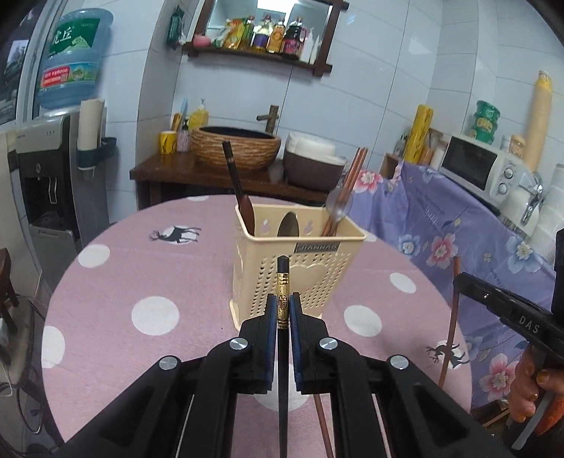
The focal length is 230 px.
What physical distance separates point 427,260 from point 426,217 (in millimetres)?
220

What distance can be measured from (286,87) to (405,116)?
0.777 m

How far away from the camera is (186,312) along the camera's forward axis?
0.284m

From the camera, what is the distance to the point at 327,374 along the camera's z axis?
67mm

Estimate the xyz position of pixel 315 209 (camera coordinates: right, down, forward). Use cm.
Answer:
(4.4, -2.5, 29.4)

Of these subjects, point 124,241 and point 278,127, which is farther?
point 278,127

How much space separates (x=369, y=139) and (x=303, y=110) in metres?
0.443

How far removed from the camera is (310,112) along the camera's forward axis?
3.727 ft

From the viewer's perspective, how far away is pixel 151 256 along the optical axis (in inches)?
14.25

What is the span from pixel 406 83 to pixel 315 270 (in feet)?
4.797

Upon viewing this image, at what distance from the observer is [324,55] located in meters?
0.937

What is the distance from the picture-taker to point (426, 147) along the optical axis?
3.487 ft

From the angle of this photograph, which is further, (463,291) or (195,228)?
(195,228)

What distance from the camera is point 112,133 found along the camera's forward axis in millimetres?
673

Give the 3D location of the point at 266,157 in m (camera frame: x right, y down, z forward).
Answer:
(-0.062, -0.281, 0.867)

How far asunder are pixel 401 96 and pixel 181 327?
5.100 ft

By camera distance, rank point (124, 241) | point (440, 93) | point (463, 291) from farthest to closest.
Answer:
1. point (440, 93)
2. point (124, 241)
3. point (463, 291)

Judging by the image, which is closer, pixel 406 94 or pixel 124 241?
pixel 124 241

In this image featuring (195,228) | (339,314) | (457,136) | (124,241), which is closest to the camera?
(339,314)

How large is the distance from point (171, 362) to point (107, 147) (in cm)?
85.3

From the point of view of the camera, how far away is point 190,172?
78.4 centimetres

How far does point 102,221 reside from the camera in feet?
2.587

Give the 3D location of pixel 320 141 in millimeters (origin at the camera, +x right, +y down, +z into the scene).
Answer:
(142, -332, 810)
